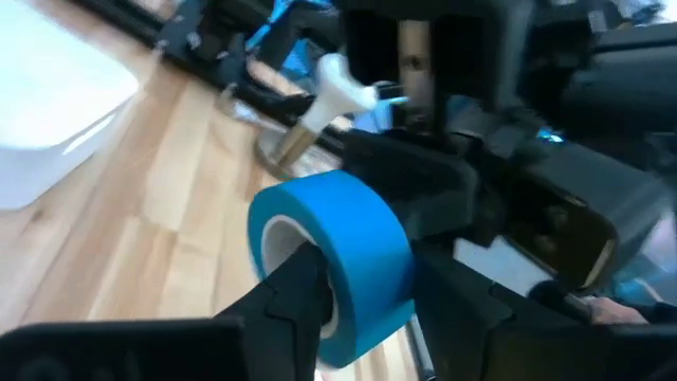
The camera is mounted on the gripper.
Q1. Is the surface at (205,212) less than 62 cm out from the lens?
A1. yes

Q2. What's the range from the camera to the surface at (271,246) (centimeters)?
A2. Around 12 cm.

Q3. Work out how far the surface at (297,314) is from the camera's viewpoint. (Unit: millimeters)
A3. Around 61 mm.

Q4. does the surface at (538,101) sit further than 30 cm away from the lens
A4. no

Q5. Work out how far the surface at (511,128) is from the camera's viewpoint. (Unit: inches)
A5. 7 in from the camera.

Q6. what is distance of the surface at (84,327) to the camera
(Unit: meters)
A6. About 0.04 m.

